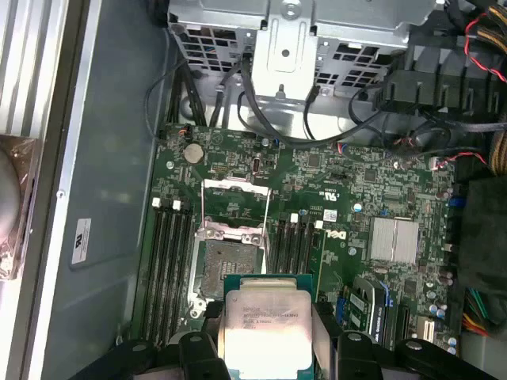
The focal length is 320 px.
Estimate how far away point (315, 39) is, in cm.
24.4
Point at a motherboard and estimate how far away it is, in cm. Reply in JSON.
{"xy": [356, 217], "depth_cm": 31.3}
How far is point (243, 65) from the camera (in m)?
0.261
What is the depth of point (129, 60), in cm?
24.1
